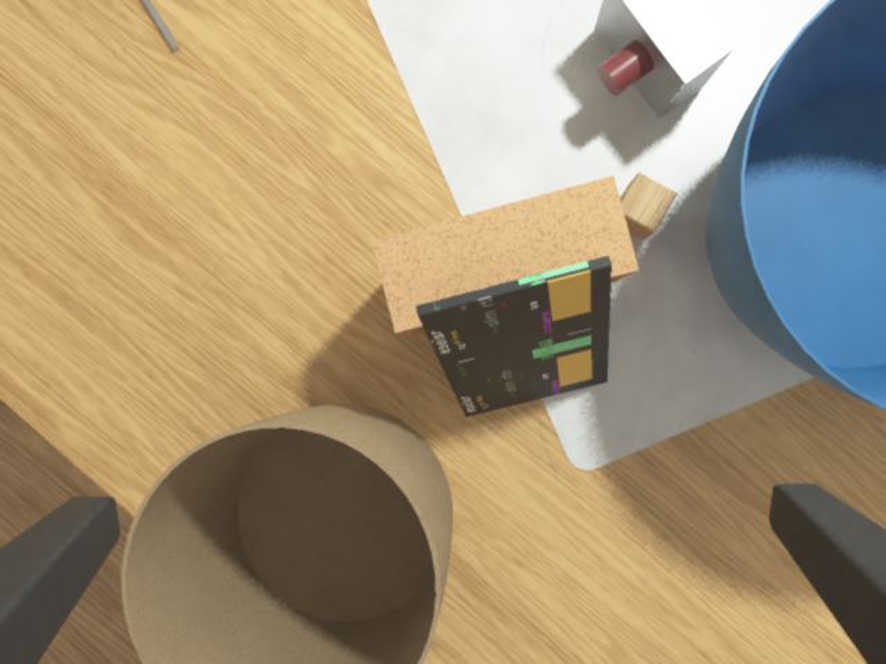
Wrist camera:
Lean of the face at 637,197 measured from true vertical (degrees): 90 degrees
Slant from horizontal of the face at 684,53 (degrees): 0 degrees
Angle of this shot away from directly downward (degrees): 5 degrees
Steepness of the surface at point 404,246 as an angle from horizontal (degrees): 0 degrees
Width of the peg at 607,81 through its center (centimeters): 1.8 centimetres
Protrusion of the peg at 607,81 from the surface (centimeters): 2.2 centimetres
